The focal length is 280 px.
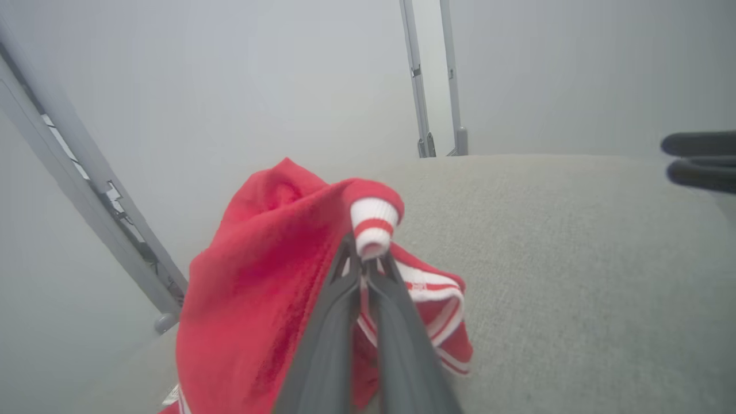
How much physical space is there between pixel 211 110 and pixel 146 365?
448 millimetres

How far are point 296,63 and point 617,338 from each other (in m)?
0.73

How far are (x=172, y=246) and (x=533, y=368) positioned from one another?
1.941ft

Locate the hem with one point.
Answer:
(374,227)

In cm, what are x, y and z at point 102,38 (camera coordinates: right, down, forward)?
(-40.6, -24.5, 41.6)

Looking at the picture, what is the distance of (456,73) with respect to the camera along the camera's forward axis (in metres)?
0.99

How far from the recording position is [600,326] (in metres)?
0.20

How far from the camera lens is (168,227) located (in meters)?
0.52

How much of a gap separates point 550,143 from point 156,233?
105.1 cm

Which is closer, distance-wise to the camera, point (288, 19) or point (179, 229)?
point (179, 229)

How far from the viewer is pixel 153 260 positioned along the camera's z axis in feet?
1.67

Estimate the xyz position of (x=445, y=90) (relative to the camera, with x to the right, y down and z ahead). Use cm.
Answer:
(29.7, -39.7, 104.8)

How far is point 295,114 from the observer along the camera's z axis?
694 millimetres

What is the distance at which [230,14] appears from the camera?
0.55 meters

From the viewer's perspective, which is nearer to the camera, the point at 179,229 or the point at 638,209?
the point at 638,209

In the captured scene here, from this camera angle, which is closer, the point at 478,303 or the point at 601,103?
the point at 478,303

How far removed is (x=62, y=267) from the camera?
41.0 cm

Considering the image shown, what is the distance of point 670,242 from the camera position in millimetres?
257
